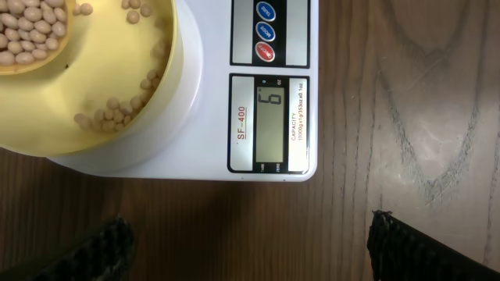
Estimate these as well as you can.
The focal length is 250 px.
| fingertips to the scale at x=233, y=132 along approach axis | 9 centimetres. |
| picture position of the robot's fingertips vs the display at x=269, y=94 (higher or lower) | Lower. |
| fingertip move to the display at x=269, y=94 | 1 centimetre right, 2 centimetres up and 10 centimetres forward. |
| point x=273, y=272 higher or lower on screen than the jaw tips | Lower. |
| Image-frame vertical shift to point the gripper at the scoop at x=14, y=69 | Up. |
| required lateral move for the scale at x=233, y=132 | Left. |
